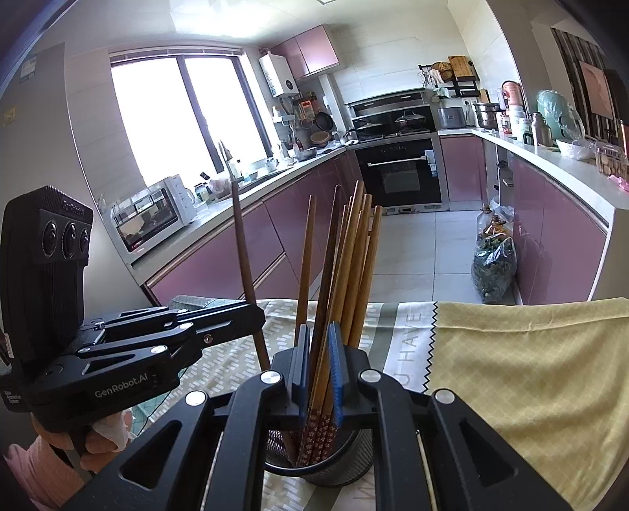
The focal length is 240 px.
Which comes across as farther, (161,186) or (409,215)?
(409,215)

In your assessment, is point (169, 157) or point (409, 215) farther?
point (409, 215)

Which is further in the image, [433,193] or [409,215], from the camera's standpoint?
[409,215]

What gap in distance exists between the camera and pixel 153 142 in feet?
3.87

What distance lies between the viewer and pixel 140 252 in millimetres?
816

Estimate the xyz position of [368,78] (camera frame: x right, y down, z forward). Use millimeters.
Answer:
(587, -2153, 2003)

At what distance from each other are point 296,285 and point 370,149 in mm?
1526

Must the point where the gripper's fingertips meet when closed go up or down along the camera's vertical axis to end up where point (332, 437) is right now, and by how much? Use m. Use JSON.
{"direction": "down", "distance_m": 0.079}

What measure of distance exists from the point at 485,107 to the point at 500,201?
2.569ft

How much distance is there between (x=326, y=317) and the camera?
0.488 feet

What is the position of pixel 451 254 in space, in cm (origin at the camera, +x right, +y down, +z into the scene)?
(96.7, -12.3, 153.3)

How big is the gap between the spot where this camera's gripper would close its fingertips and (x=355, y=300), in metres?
0.03

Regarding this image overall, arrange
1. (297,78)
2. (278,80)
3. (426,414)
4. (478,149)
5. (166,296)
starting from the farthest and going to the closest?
1. (297,78)
2. (278,80)
3. (478,149)
4. (166,296)
5. (426,414)

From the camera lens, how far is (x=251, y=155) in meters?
2.09

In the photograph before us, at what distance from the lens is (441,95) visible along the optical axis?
5.738 ft

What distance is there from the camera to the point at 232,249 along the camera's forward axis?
1.03 m

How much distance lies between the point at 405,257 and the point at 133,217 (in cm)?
170.2

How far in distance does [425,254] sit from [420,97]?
1.73 m

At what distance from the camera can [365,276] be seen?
13.7 centimetres

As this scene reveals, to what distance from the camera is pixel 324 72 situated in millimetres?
2007

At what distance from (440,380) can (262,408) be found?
0.703 feet

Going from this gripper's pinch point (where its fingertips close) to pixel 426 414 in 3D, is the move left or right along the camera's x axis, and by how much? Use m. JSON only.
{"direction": "right", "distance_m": 0.035}

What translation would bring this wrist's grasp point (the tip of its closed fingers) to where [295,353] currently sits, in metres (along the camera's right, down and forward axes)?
(-0.009, -0.003, -0.034)

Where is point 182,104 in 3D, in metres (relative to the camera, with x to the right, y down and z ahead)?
(-1.041, -1.304, 1.326)

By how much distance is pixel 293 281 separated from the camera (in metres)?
1.41

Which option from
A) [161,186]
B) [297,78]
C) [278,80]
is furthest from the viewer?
[297,78]

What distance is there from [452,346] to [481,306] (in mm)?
75
